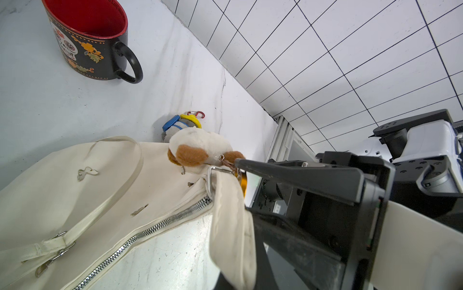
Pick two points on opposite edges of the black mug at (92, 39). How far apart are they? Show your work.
True span ≈ 10.9 cm
Edges: (61, 49), (127, 30)
Apparent span = √((127 − 61)² + (49 − 30)²) = 69 px
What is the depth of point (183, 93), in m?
0.436
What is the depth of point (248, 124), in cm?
54.7
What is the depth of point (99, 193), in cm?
25.0
